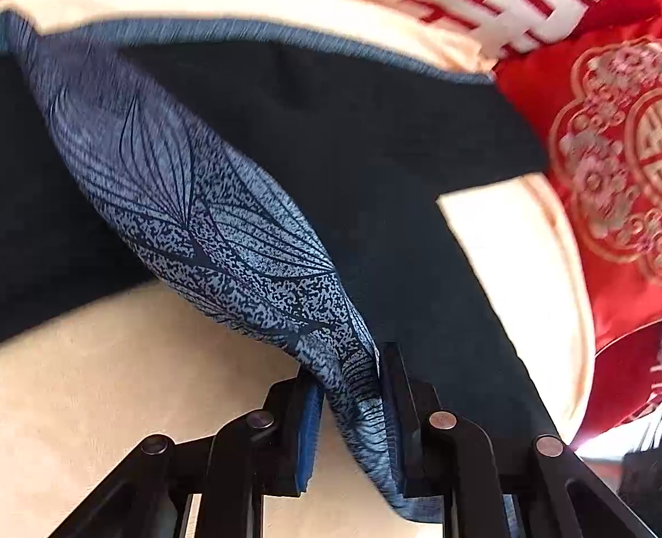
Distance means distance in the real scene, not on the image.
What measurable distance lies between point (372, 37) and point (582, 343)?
362 mm

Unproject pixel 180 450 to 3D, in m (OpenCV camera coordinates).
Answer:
(-0.036, 0.043, 0.069)

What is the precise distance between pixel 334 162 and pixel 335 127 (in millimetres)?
27

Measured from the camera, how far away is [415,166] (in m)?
0.231

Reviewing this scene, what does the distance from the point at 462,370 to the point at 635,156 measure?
28.6cm

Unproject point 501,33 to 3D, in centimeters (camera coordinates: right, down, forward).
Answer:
(18.7, -26.5, 29.2)

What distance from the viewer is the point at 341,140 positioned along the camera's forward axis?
0.646 feet

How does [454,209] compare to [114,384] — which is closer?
[114,384]

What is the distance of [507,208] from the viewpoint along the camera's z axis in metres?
0.288

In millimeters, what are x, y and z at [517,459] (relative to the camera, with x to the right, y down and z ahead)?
(42, 44, 63)

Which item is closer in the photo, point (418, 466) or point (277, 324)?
point (418, 466)

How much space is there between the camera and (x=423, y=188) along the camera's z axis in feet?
0.718

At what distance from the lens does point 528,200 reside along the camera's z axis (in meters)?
0.310

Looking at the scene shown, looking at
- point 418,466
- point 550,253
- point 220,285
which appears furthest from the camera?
point 550,253

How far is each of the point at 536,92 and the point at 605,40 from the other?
0.116m

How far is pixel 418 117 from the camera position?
0.243 meters

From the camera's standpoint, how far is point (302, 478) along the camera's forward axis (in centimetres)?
6.7

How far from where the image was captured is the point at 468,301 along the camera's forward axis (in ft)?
0.719

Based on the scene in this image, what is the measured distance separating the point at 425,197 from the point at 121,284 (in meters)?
0.183

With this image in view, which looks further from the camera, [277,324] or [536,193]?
[536,193]

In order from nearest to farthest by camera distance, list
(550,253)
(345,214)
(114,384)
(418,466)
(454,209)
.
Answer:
(418,466), (114,384), (345,214), (454,209), (550,253)

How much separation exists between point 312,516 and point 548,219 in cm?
34.4

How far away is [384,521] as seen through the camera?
0.627 ft
